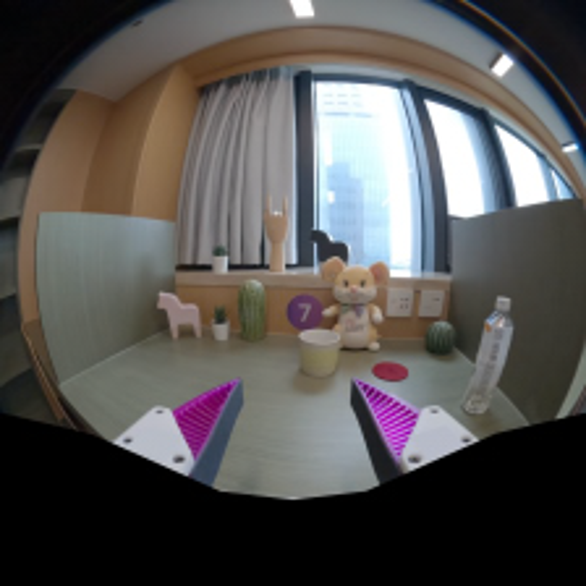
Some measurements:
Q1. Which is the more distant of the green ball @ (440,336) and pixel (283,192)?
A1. Pixel (283,192) is further.

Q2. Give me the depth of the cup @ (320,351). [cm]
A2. Depth: 46.4 cm.

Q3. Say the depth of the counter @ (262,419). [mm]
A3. That's 335 mm.

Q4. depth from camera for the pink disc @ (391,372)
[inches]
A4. Roughly 18.7 in from the viewpoint.

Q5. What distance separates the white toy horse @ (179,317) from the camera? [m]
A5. 0.672 m or so.

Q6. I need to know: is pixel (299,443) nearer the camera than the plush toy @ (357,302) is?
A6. yes

